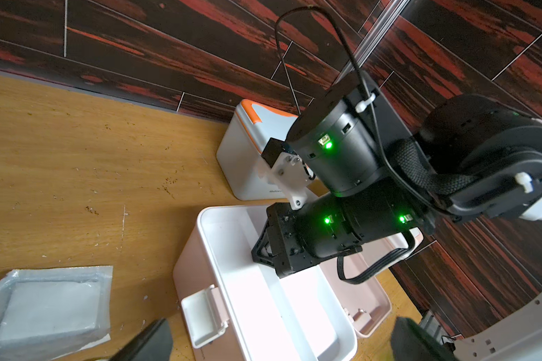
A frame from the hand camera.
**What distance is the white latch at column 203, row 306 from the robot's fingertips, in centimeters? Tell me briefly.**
15.4 cm from the fingertips.

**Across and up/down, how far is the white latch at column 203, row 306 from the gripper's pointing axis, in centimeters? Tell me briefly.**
It's 7.1 cm to the left and 9.9 cm down.

